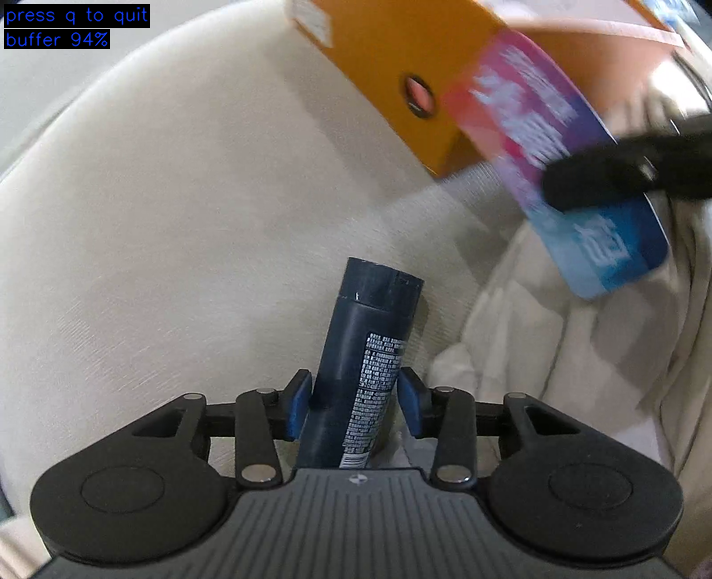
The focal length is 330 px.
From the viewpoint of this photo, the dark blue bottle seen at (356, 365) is 12.9 centimetres away.
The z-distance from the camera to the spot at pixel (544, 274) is 16.7 centimetres.
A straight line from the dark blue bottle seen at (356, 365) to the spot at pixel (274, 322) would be 6.0 centimetres long.
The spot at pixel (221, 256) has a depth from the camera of 17.6 centimetres.
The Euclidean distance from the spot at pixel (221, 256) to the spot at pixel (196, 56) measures 22.7 centimetres.
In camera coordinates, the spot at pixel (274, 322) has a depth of 16.9 centimetres.
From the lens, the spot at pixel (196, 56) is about 22.6 centimetres away.
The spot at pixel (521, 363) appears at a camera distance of 16.5 centimetres.
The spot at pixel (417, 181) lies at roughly 18.6 centimetres from the camera.
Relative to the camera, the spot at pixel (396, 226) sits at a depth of 18.0 centimetres.
